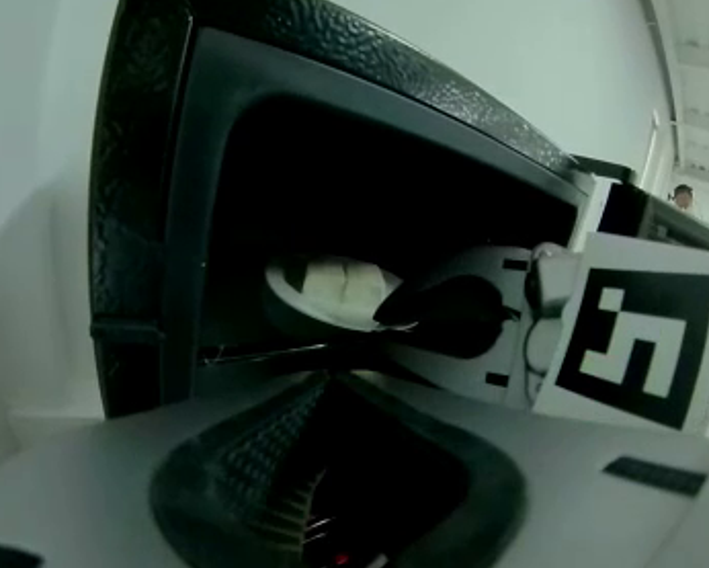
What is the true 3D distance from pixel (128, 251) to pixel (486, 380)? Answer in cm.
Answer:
17.9 cm
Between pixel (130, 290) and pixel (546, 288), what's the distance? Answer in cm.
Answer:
17.0 cm
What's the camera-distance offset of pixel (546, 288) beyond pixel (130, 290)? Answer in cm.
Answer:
6.6 cm
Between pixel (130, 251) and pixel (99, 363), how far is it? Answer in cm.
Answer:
4.1 cm
